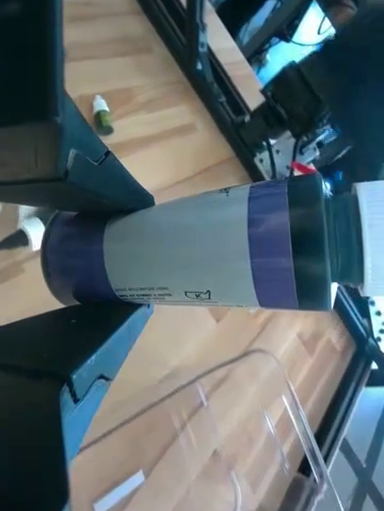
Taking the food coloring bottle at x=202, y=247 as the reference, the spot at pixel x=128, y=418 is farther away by 229 mm.
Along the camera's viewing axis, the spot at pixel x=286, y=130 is 465 mm out.
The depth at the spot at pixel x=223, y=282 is 82 mm.
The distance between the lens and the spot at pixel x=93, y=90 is 395 mm.
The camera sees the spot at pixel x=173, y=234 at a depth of 85 mm.
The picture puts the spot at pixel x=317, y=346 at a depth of 480 mm.
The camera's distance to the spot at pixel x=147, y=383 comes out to 330 mm.
